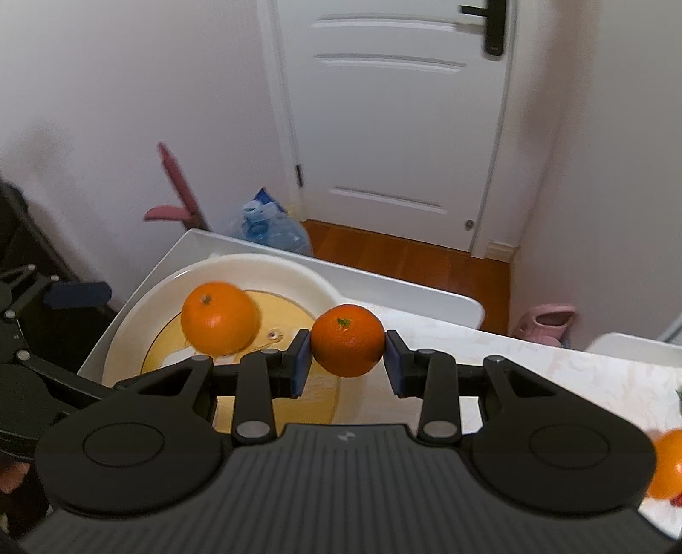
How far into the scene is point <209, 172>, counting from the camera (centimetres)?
90.9 centimetres
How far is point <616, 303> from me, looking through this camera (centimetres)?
38.2 centimetres
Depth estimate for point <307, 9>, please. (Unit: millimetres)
794 millimetres
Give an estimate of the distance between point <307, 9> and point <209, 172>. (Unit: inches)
25.0 inches
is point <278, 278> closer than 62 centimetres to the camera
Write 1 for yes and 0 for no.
1
